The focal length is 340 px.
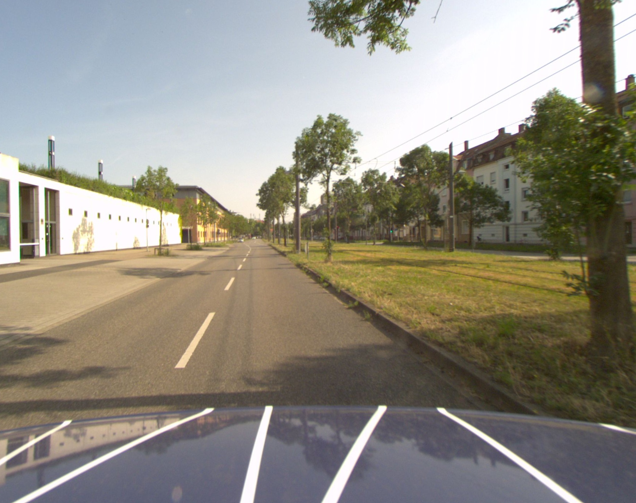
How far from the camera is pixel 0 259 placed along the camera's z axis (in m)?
14.0

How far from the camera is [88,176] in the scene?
27.4 meters

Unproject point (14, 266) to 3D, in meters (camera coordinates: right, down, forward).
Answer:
(-15.48, 0.79, 14.97)

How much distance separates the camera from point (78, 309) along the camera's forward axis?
24.6ft

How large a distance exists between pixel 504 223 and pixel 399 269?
43.9 metres

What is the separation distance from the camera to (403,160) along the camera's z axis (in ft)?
95.5

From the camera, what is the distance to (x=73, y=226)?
24.2 meters

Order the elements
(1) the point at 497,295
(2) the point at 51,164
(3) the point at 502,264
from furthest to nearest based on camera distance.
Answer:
(2) the point at 51,164
(3) the point at 502,264
(1) the point at 497,295

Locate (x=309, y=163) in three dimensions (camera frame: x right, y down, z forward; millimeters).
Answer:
(-502, -3887, 14828)

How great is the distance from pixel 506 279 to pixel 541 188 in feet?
29.0

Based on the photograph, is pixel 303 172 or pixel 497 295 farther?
pixel 303 172

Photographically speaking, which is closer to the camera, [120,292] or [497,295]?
[497,295]

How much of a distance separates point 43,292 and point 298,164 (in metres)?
12.1

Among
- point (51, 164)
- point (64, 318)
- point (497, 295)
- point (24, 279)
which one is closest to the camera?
point (64, 318)

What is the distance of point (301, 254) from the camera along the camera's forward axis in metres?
25.0

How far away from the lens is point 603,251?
11.6 ft

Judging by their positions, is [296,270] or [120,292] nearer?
[120,292]

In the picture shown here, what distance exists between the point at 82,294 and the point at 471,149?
230ft

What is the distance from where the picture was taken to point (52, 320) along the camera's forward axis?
21.4ft

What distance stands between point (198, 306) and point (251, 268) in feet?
30.0

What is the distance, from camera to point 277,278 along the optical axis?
12.8 meters

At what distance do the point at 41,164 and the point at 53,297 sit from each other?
815 inches

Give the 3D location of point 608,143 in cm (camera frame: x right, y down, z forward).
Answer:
(245, -94, 327)
